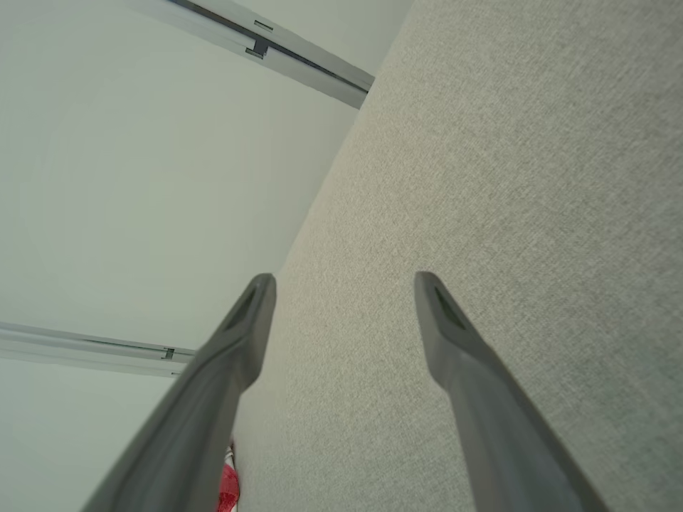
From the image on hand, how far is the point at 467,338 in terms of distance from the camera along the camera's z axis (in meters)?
0.083

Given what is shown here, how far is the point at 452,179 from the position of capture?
22.2 cm

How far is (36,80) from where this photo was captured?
0.649m

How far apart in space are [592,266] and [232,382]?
0.467 ft

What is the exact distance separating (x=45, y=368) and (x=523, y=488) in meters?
1.238

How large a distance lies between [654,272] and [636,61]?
0.288ft

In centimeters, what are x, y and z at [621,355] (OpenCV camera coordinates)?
(10.3, 3.6, 13.0)

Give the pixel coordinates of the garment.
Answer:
(228, 486)

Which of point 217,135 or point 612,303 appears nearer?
point 612,303

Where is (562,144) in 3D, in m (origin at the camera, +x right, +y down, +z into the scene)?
(0.102, -0.052, 0.163)

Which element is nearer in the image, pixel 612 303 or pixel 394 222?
pixel 612 303

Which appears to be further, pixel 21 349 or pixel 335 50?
pixel 21 349

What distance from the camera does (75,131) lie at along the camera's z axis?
0.721m

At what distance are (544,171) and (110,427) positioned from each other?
1.186m

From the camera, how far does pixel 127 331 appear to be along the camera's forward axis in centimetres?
110.2

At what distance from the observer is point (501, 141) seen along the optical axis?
0.195 m

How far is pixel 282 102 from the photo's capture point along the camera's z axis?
75.4 cm

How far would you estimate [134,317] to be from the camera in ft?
3.520
